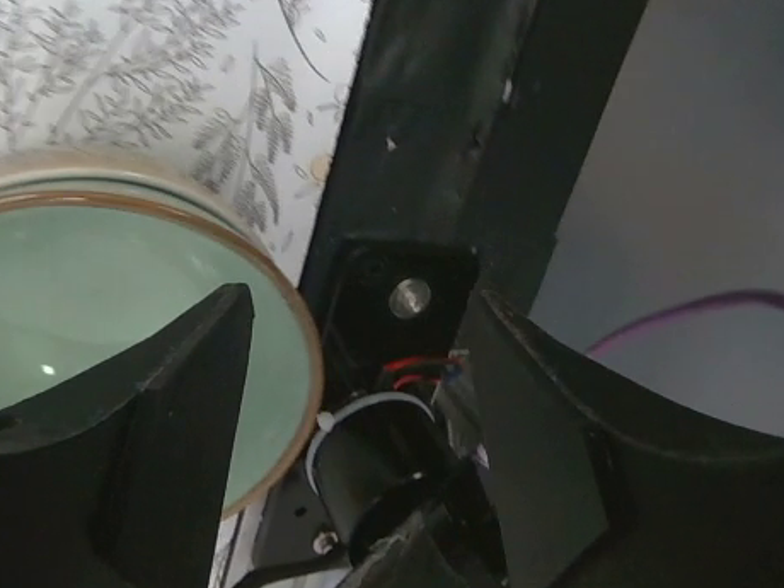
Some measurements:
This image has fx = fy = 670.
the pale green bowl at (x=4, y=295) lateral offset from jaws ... left: 11.5 cm
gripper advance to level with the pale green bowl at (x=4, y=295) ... 3.7 cm
